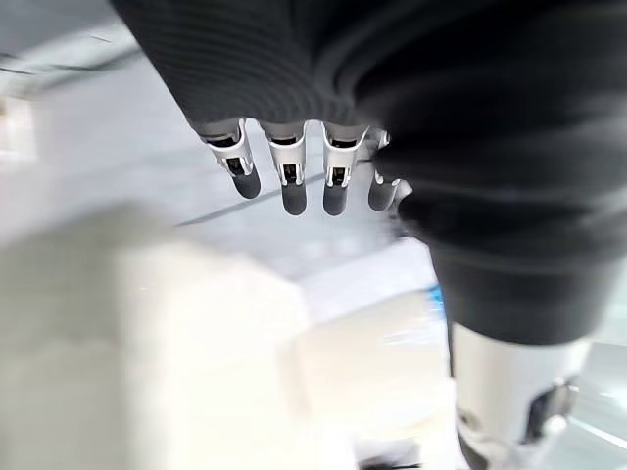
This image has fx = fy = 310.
the point at (257, 100) camera depth:
3.2 inches.
further back: the point at (580, 77) or the point at (218, 86):
The point at (218, 86).
depth of the point at (192, 86):
3.0 inches.
distance between the point at (294, 53) and the point at (192, 86):
1.2 inches.
